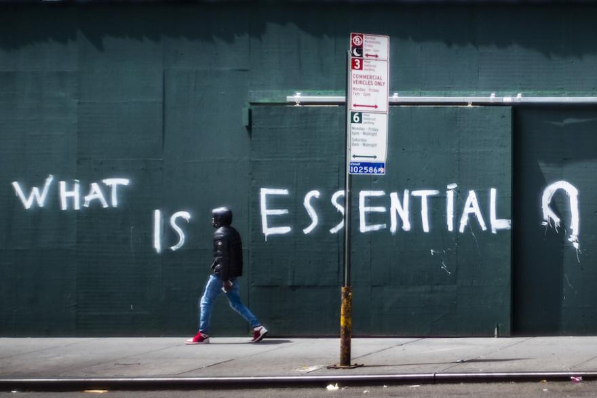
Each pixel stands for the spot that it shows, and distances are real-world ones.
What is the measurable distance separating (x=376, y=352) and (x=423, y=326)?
59.3 inches

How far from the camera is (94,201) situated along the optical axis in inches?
504

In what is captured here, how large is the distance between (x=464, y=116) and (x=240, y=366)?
4.62 meters

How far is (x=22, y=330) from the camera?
12891 millimetres

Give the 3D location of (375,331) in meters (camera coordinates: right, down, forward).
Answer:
(1.03, 1.77, 12.55)

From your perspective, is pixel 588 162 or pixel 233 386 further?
pixel 588 162

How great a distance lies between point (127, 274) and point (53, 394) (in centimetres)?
349

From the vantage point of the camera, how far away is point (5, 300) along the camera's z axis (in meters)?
12.9

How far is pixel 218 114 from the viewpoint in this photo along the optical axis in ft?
41.7

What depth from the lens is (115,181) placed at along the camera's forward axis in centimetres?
1277

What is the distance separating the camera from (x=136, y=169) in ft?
41.8

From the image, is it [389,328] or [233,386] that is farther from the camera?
[389,328]

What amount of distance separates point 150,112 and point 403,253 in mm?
3912

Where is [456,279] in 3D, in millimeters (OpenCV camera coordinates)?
(2102, 1062, 12461)

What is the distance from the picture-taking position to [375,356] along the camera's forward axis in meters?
10.9

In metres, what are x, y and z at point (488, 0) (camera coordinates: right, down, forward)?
(2.53, -2.65, 12.51)

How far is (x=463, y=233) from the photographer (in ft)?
40.8

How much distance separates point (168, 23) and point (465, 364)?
6.11m

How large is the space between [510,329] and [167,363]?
4667 millimetres

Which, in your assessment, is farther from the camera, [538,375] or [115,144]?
[115,144]

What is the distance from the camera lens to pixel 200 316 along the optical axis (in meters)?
12.3
